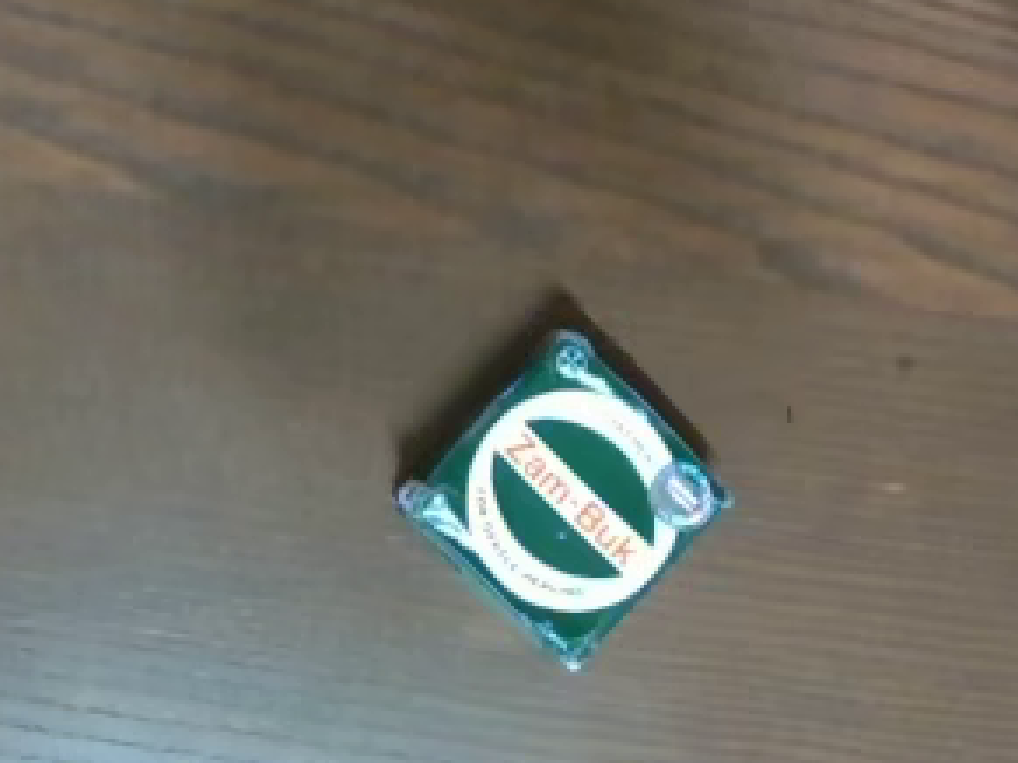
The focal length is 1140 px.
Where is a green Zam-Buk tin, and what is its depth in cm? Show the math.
Location: (571, 495)
Endpoints: (481, 585), (652, 414)
Apparent size = √((652 − 481)² + (585 − 414)²) = 242 px
Physical size ≈ 6.2 cm
Distance = focal length × physical size ÷ apparent size = 1140 × 6.2 ÷ 242 = 29.2 cm
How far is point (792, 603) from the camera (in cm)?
32.3
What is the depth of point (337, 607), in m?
0.31
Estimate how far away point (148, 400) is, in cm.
30.1
